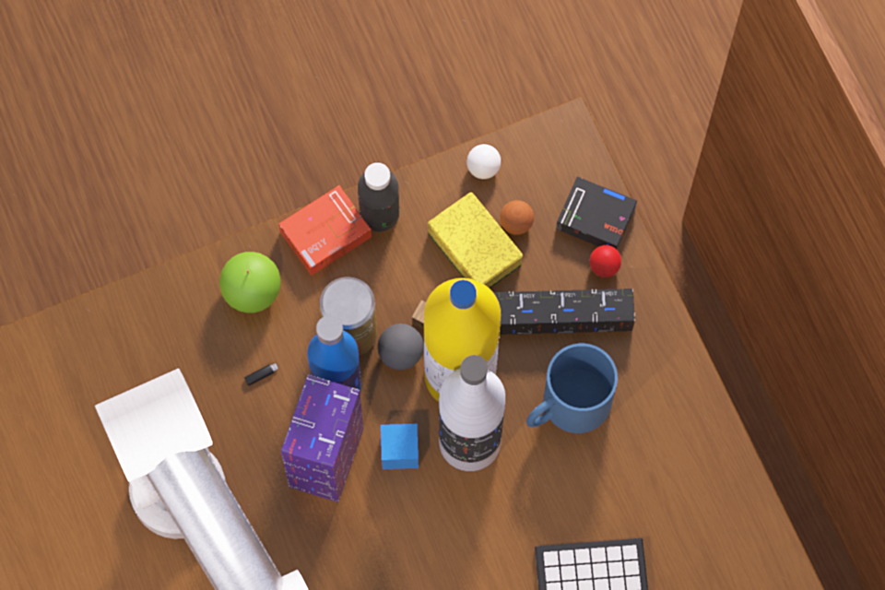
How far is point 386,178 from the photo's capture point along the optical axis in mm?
2910

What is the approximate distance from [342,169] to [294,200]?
0.303ft

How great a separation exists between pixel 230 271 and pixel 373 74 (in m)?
1.00

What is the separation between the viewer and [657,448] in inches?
115.61

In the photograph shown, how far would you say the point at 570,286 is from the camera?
3.00 meters

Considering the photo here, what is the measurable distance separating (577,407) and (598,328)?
0.10 m

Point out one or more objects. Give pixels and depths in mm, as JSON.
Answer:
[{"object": "can", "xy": [352, 310], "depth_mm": 2864}]

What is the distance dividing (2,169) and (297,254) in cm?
97.1

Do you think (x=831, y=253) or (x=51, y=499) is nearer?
(x=51, y=499)

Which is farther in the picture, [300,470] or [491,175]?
[491,175]

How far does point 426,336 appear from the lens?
9.106 feet

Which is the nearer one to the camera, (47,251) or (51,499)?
(51,499)

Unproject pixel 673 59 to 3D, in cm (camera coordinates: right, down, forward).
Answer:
(37.4, -38.1, 388.5)

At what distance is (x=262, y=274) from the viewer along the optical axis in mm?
2938

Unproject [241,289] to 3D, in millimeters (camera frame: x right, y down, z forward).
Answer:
(-246, -6, 2933)

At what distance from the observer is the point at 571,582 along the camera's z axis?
286.5 centimetres

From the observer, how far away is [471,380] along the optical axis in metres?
2.65

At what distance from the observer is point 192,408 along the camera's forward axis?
2.48m
